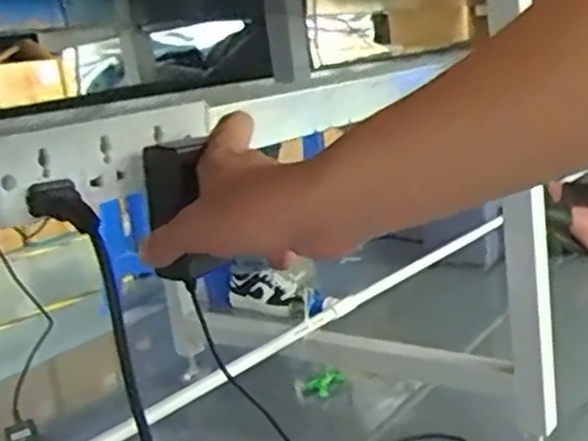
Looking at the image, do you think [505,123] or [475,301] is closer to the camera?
[505,123]

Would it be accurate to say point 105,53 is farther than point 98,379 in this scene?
No

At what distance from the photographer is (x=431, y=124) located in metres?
0.346

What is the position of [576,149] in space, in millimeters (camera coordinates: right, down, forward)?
(130, -33, 333)

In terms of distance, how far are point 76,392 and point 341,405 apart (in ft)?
4.160

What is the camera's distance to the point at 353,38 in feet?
8.232

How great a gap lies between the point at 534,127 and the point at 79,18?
2.740 ft

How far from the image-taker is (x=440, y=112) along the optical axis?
0.348m

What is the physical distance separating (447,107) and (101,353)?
214.2 cm

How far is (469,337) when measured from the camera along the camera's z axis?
1782mm

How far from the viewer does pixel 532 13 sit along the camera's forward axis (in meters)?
0.344

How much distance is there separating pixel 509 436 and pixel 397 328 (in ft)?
2.266

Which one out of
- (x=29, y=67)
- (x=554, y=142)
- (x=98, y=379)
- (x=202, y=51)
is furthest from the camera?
(x=29, y=67)

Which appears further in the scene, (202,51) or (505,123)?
(202,51)

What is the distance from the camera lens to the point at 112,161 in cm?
44.6

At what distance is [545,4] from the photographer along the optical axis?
13.42 inches

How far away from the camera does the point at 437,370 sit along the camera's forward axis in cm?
105.5

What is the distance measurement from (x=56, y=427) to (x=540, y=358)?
2.555ft

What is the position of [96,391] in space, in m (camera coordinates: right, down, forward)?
(-0.647, 0.558, 2.390)

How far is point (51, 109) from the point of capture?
1043 mm

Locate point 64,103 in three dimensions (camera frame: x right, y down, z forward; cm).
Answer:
(-33.2, -16.9, 105.8)

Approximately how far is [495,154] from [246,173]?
0.134 m

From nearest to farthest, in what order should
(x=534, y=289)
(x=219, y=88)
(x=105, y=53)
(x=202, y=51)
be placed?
(x=534, y=289) → (x=219, y=88) → (x=105, y=53) → (x=202, y=51)
